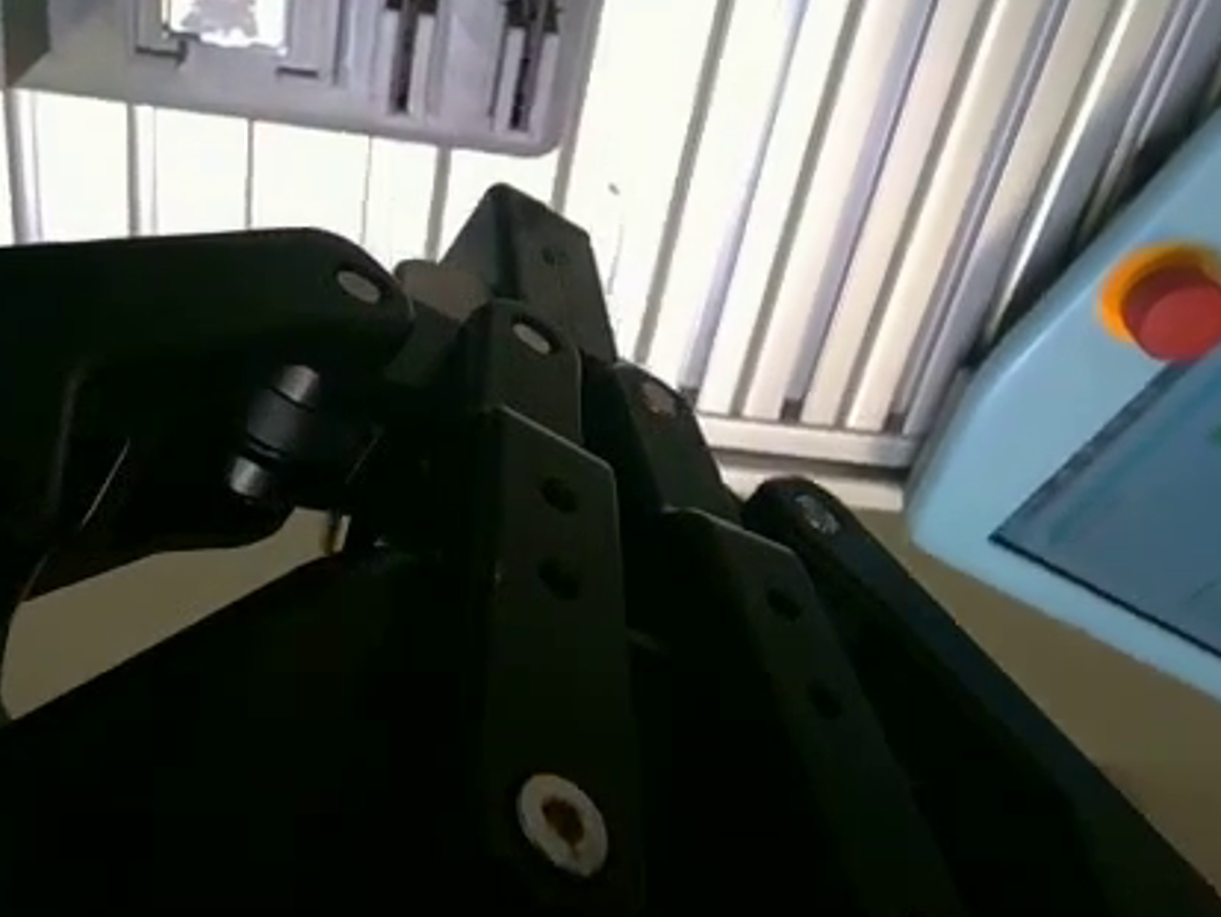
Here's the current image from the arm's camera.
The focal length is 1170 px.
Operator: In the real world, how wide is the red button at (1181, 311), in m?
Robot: 0.029 m
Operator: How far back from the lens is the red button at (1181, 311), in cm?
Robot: 35.1 cm
